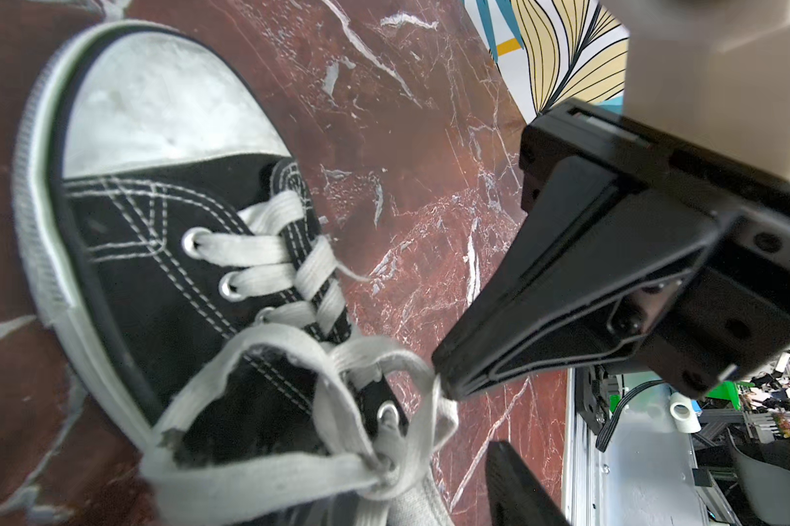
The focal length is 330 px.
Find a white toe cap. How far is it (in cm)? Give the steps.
Pixel: (156, 99)
Endpoints: (162, 33), (176, 164)
Span in the image = √((176 − 162)² + (164 − 33)²) = 132 px
Real span ≈ 4.5 cm
Distance = focal length × real span ÷ span in the image = 330 × 4.5 ÷ 132 = 11.2 cm
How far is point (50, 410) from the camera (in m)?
0.097
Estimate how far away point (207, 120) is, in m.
0.112
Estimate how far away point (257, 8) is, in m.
0.197
